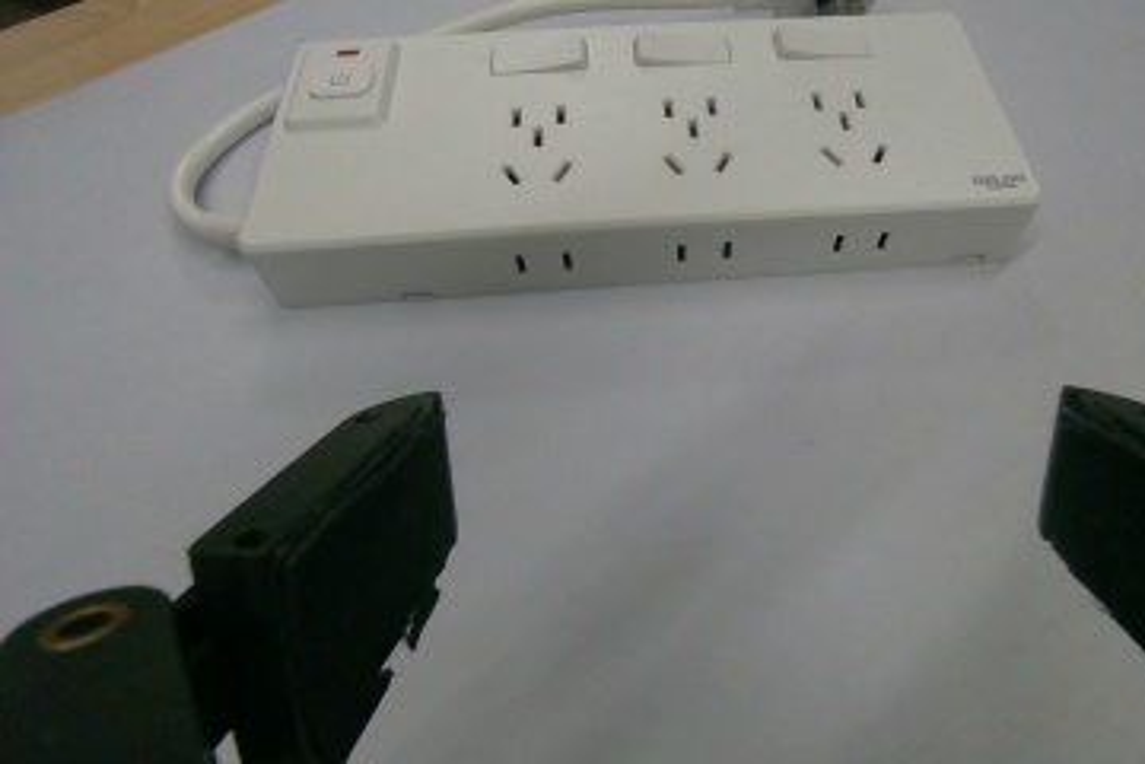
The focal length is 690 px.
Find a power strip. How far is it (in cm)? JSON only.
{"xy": [726, 151], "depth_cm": 19.3}
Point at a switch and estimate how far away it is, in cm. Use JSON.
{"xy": [663, 49], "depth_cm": 21.2}
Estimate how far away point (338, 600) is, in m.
0.068
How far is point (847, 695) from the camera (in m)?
0.147
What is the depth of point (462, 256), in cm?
18.4
